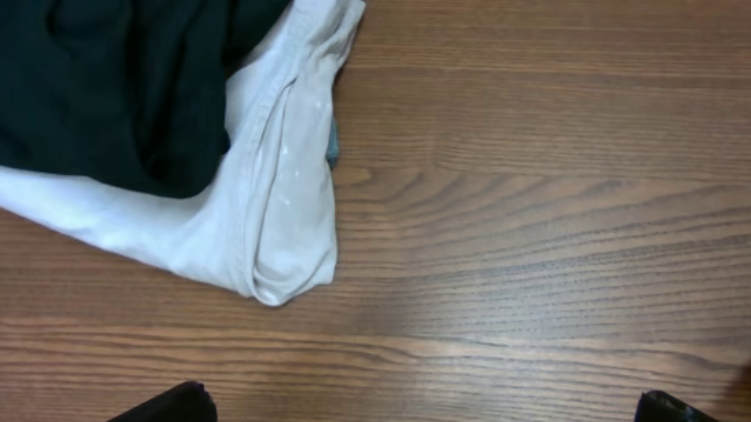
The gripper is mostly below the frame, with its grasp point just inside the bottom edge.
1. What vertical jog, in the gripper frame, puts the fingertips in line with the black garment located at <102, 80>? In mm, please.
Up: 52 mm
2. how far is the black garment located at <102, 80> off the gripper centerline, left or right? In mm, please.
Left: 146 mm
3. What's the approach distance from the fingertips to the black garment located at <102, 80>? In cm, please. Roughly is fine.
About 14 cm
